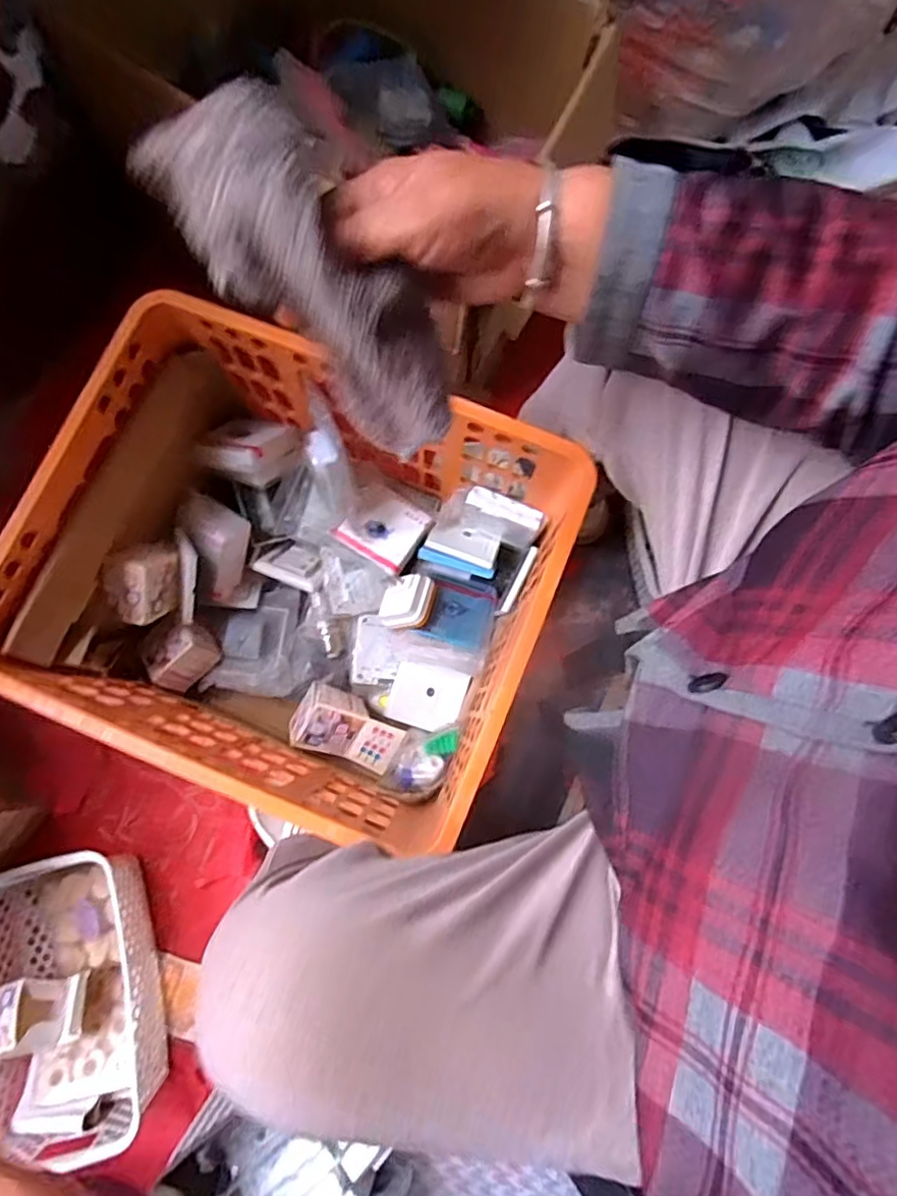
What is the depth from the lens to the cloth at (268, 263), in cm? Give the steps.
Edge pixels: (188, 108), (430, 444)
Physical span parallel to the image plane ~ 21.3 cm
Span in the image = sqrt((430 - 188)**2 + (444 - 108)**2) = 414 px
Focal length ~ 610 px
Distance from the camera = focal length * physical span / span in the image = 610 * 21.3 / 414 = 31.4 cm
